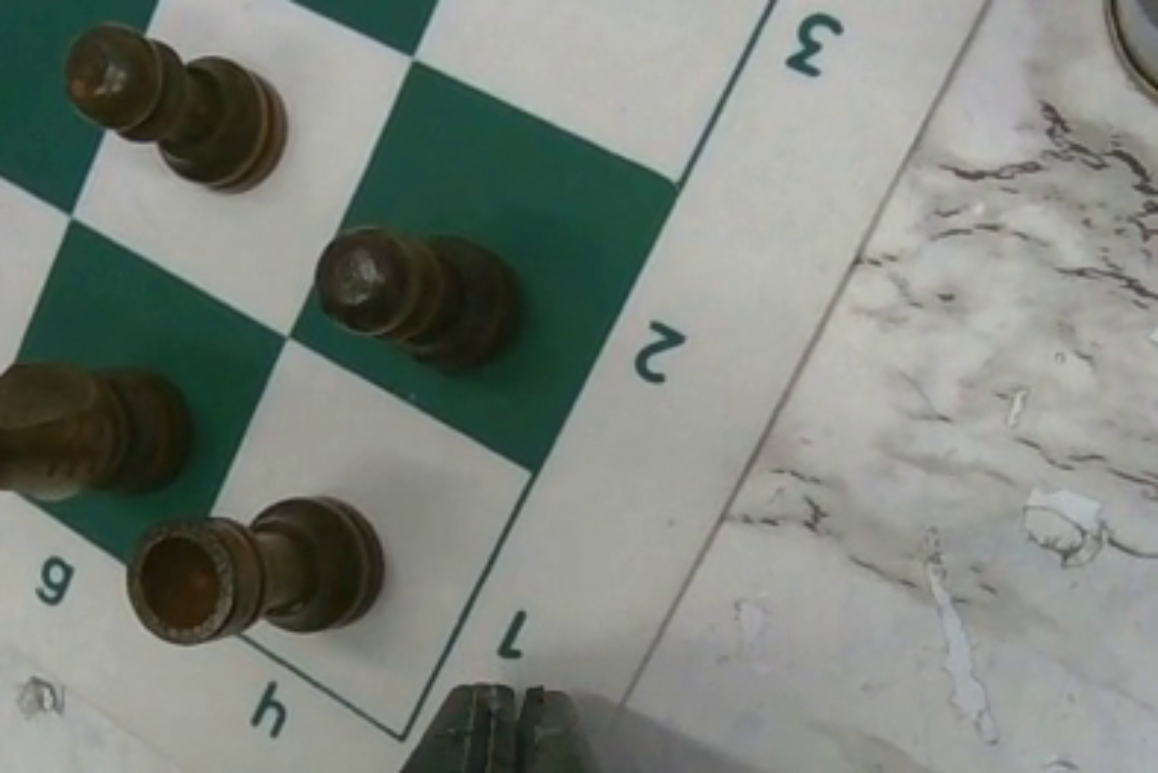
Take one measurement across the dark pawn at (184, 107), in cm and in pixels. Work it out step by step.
True size ≈ 2.7 cm
Edge pixels: (69, 50), (277, 154)
Size in pixels = √((277 - 69)² + (154 - 50)²) = 233 px
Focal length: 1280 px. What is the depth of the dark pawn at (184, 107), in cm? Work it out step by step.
Distance = focal length · true size / size in pixels = 1280 · 2.7 / 233 = 14.8 cm
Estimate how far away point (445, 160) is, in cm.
15.2
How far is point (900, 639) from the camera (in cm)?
14.0
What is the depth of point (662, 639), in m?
0.148
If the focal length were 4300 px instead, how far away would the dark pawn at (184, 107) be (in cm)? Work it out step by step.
Distance = focal length · true size / size in pixels = 4300 · 2.7 / 233 = 49.8 cm
